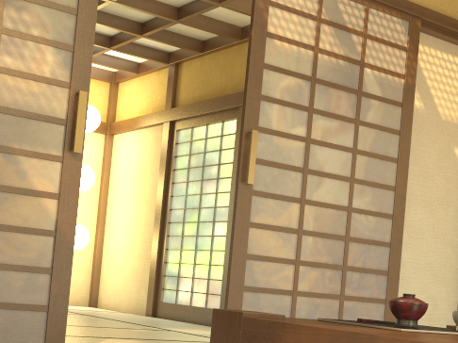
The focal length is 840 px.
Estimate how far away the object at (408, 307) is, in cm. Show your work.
Edges: (389, 306), (428, 306)
Actual size ~ 10.0 cm
Apparent size = 428 - 389 = 39 px
Depth = focal length * actual size / apparent size = 840 * 10.0 / 39 = 215.4 cm
